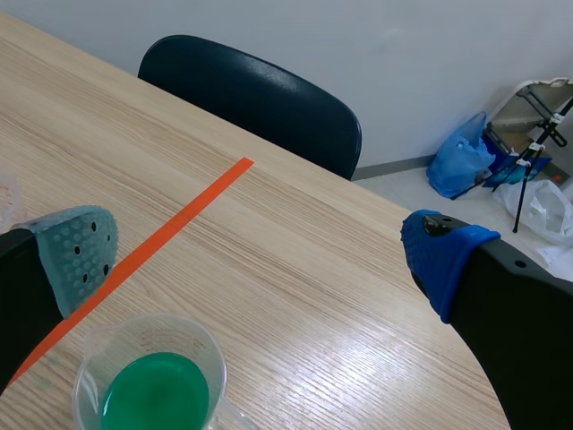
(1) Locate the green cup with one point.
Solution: 153,386
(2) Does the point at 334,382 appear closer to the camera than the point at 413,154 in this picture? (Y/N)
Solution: Y
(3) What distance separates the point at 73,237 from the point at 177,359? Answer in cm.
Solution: 23.6
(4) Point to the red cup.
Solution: not in view
